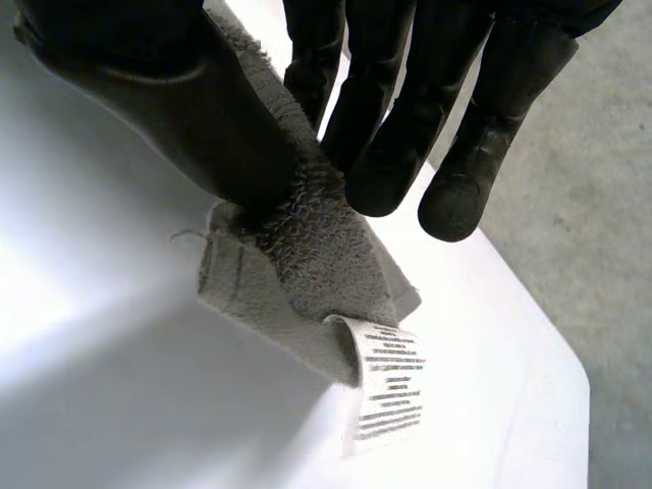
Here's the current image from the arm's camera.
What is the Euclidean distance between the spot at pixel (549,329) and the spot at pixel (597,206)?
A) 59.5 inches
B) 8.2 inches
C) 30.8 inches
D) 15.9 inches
B
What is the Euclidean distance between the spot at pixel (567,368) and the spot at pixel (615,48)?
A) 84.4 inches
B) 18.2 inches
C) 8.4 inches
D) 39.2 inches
B
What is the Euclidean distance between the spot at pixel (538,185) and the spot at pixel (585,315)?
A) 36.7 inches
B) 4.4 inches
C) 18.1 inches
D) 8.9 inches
D
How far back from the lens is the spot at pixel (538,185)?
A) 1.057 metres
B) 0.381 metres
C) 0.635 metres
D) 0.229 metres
C
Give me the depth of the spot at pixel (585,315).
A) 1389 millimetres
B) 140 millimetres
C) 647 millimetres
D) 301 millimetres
C
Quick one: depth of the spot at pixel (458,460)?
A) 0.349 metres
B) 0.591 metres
A
